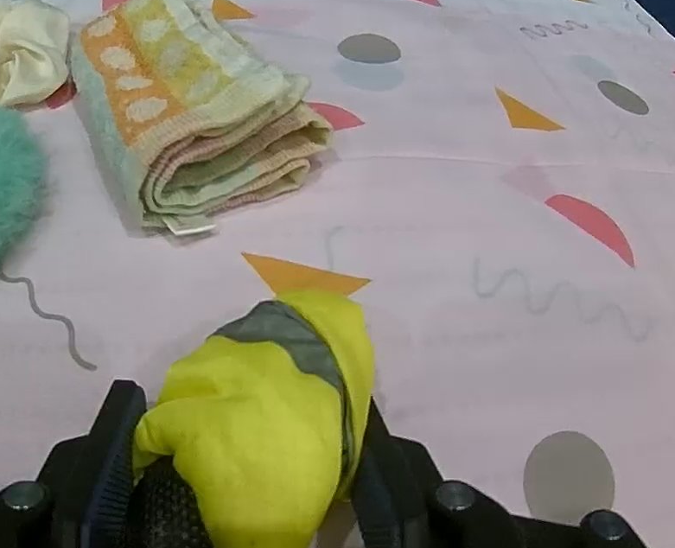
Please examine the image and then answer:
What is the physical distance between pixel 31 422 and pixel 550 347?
146 mm

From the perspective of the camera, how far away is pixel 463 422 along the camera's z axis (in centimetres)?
13.2

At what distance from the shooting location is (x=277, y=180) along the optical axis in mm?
176

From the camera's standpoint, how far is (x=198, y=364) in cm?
9.9

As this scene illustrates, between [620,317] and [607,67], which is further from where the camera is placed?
[607,67]

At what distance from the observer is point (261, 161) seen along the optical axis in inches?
6.51

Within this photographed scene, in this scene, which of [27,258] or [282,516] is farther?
[27,258]

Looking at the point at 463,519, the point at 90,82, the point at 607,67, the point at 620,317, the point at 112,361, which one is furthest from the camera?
the point at 607,67

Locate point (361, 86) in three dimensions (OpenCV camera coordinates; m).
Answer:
(0.012, -0.081, 0.222)

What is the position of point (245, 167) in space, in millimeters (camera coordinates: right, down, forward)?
(-29, -34, 164)

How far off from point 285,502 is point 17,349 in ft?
0.31

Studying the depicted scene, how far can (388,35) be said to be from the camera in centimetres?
25.6

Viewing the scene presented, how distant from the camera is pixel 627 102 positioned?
9.69 inches

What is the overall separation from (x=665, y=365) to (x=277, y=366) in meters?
0.13

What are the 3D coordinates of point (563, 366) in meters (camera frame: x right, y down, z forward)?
(0.067, 0.027, 0.145)

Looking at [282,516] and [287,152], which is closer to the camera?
[282,516]

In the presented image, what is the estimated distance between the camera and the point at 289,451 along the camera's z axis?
85mm

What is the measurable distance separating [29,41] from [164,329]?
16.5 centimetres

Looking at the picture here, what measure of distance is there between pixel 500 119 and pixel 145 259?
0.16m

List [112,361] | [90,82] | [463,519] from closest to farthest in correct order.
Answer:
[463,519] → [112,361] → [90,82]

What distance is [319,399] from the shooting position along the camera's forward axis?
0.09 metres

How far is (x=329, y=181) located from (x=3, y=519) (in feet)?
0.48

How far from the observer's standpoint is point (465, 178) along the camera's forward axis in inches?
7.45
